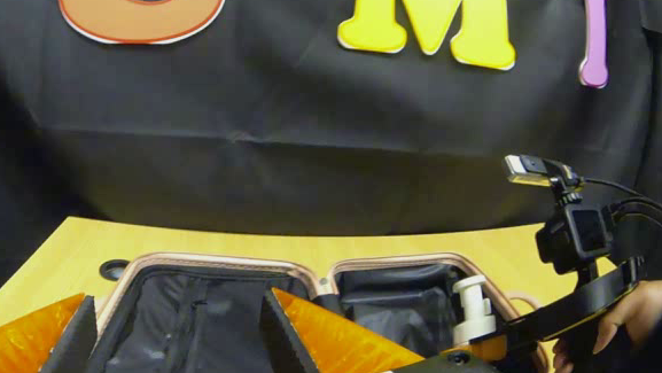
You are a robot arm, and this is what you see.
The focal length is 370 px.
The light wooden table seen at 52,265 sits 36.9 cm from the camera.
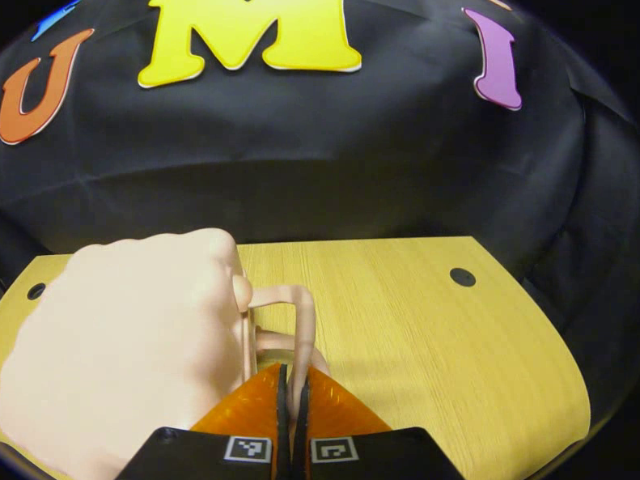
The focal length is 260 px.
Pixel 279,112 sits 32.2 cm from the camera.
